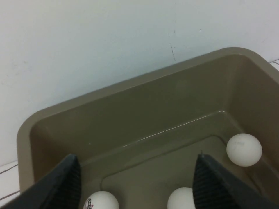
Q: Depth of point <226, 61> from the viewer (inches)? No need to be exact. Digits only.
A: 14
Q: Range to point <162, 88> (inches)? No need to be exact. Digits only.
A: 13
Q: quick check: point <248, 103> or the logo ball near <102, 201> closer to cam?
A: logo ball near <102, 201>
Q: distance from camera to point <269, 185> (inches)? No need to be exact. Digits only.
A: 13
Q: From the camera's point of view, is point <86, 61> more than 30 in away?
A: nope
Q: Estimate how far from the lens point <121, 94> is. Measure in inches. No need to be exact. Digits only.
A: 12
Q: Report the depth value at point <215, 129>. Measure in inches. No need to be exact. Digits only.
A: 15
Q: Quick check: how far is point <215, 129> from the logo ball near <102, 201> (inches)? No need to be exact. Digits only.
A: 8
